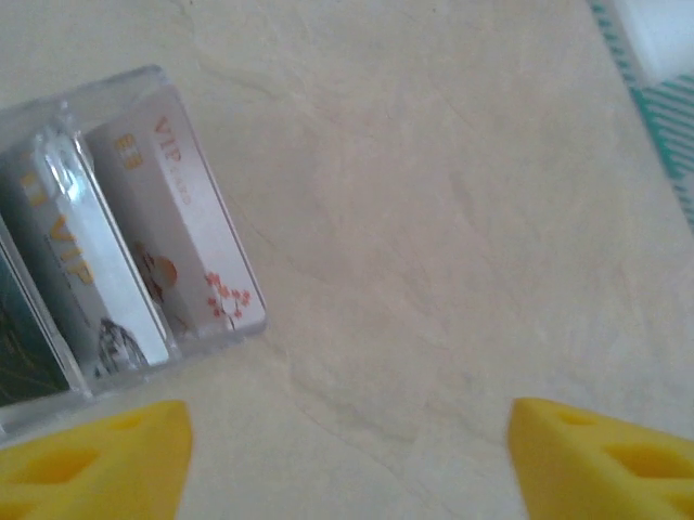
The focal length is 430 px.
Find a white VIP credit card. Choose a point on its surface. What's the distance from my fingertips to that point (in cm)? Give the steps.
Where the fingertips would meet: at (348, 422), depth ≈ 9.3 cm
White VIP credit card: at (153, 173), depth ≈ 15.6 cm
Ahead = object depth - fingertip depth = 15.6 - 9.3 = 6.3 cm
Right of the fingertips ≈ -7.1 cm
Down from the fingertips ≈ -6.7 cm
Straight-line distance = sqrt(ahead^2 + right^2 + down^2) = sqrt(6.3^2 + (-7.1)^2 + (-6.7)^2) = 11.6 cm
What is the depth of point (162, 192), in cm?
15.7
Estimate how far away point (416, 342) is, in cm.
26.1
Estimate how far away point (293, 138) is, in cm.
23.0
